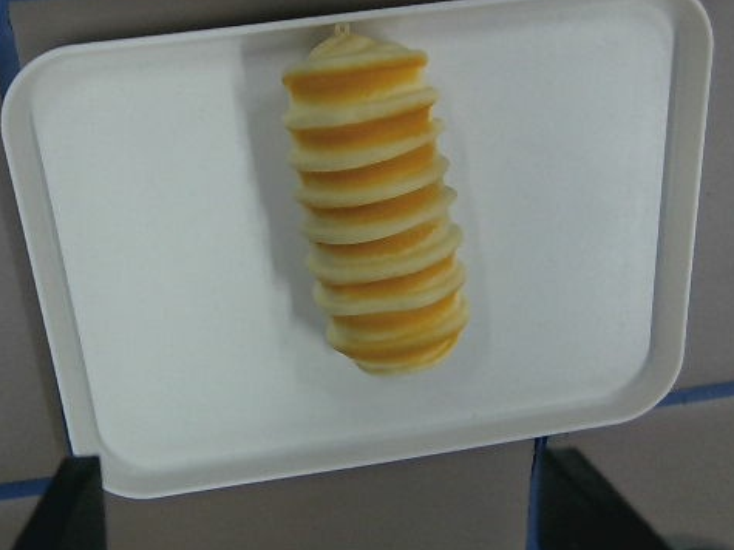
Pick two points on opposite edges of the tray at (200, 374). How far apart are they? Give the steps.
Actual span ≈ 31.0 cm
Edges: (36, 280), (695, 201)
Span in pixels = √((695 − 36)² + (280 − 201)²) = 664 px
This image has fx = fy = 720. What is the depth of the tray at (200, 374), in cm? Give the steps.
Distance from the camera = focal length × actual span / span in pixels = 720 × 31.0 / 664 = 33.6 cm
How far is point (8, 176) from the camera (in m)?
0.312
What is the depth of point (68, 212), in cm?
31.8
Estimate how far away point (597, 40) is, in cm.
31.8
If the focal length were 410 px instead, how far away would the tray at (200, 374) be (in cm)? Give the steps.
Distance from the camera = focal length × actual span / span in pixels = 410 × 31.0 / 664 = 19.1 cm
